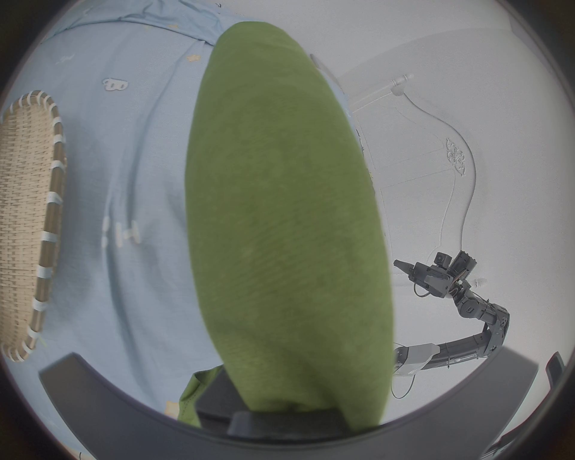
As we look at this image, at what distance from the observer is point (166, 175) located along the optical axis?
16.8 cm

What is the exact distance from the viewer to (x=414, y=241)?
29.32 inches

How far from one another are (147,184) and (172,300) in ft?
0.48

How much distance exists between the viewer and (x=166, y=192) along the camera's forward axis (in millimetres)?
167

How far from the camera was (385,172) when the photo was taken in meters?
0.86

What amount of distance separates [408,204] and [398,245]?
9.86 inches

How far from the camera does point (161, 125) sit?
16.3cm

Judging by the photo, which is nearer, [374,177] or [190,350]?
[190,350]

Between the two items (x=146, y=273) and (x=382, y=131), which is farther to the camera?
(x=382, y=131)

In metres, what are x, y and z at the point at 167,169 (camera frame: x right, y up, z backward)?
(-0.162, 0.083, -0.169)

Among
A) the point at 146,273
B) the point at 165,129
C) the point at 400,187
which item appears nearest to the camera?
the point at 146,273

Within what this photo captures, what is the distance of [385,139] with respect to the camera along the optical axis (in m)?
0.84

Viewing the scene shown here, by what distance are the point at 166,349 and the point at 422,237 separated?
1093 mm

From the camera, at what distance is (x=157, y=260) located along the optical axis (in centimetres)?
14.9

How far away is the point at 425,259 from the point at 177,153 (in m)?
1.11

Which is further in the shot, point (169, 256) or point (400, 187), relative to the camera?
point (400, 187)

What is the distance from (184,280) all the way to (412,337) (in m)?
1.24

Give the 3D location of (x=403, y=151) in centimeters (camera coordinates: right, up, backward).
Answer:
(72.3, 49.1, -76.2)

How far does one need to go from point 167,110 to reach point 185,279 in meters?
0.26

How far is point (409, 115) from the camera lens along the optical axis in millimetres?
695

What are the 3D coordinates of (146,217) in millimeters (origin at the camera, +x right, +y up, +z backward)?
(-169, 15, -146)

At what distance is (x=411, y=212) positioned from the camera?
0.76 metres

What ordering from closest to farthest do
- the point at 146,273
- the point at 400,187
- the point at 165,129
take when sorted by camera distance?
the point at 146,273
the point at 165,129
the point at 400,187
